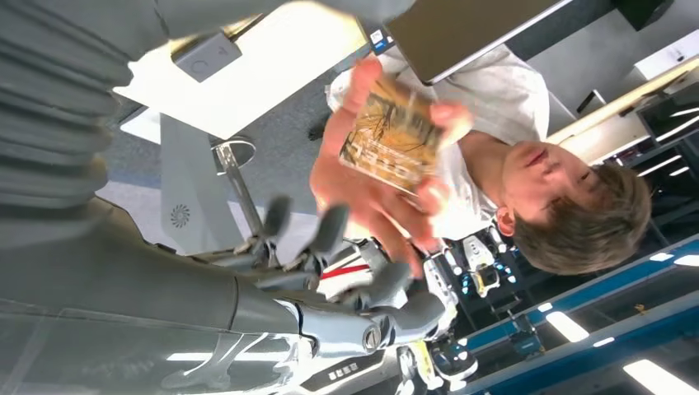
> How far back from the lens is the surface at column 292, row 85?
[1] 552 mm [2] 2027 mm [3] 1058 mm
[1]
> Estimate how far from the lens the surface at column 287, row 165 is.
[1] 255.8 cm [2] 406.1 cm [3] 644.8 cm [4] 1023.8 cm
[1]
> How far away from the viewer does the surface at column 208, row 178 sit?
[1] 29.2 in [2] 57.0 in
[2]
